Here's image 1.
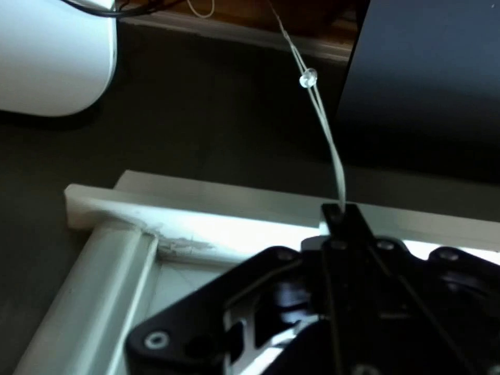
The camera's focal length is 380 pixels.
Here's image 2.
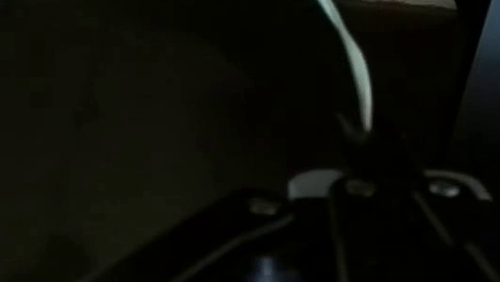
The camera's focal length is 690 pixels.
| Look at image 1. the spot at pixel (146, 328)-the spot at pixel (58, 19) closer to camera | The spot at pixel (146, 328). |
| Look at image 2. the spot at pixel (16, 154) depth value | 45.0 cm. |
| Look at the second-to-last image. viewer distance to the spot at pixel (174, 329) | 8.9 cm. |
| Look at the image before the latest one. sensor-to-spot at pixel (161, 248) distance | 34.1 cm. |
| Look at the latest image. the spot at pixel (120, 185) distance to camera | 43.9 cm. |
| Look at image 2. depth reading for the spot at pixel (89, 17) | 69.9 cm. |
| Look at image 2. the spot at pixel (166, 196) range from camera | 43.6 cm. |
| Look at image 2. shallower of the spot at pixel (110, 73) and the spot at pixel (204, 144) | The spot at pixel (204, 144). |
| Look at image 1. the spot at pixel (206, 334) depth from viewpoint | 8.9 cm. |
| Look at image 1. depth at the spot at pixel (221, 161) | 47.7 cm. |
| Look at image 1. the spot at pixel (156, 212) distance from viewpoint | 32.0 cm. |
